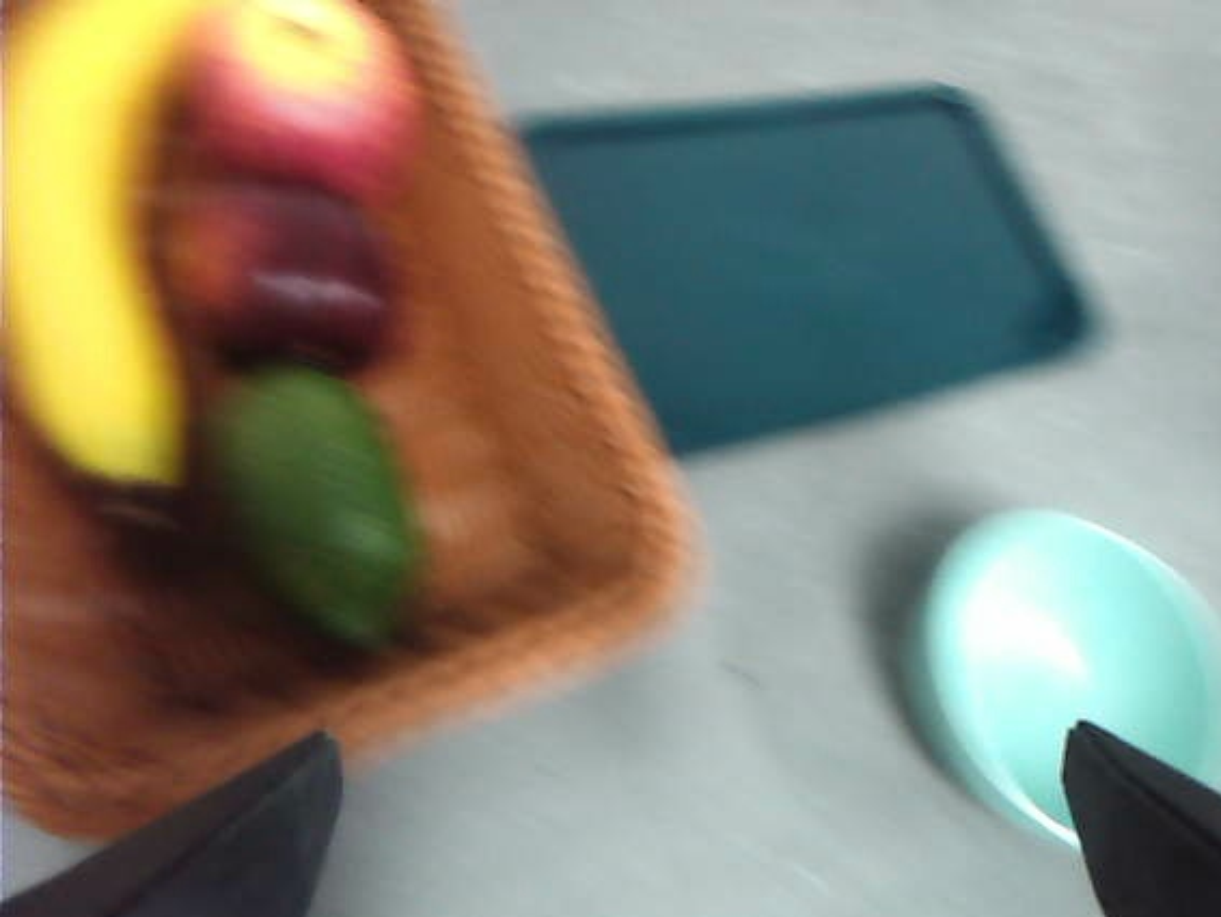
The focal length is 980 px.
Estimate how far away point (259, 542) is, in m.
0.282
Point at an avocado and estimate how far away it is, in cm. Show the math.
Position in the image: (313, 499)
Endpoints: (263, 369), (384, 646)
Size in pixels = √((384 - 263)² + (646 - 369)²) = 302 px
Actual size ≈ 9.1 cm
Depth = focal length · actual size / size in pixels = 980 · 9.1 / 302 = 29.5 cm
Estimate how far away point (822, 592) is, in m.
0.391
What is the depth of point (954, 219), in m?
0.492
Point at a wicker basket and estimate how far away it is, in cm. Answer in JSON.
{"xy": [551, 462], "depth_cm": 34.0}
